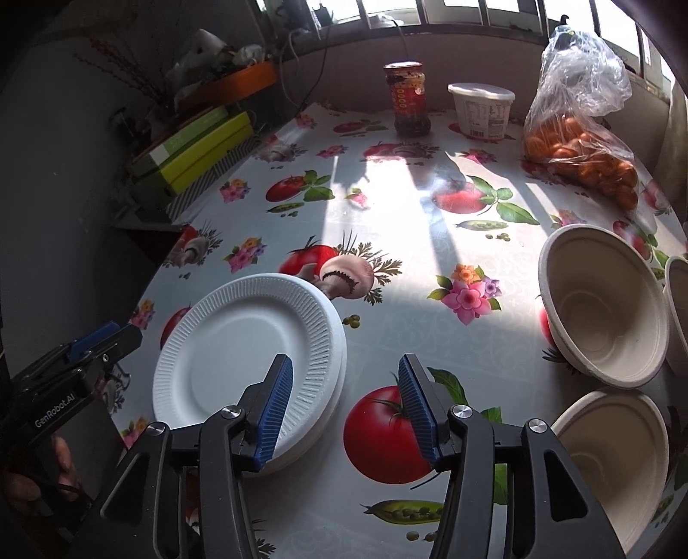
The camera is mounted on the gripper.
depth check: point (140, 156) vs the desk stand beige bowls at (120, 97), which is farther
Not in view.

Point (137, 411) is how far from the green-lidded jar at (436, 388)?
Not in the image.

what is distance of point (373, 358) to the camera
18.7 centimeters.

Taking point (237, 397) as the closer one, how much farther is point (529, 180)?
7.9 centimeters.

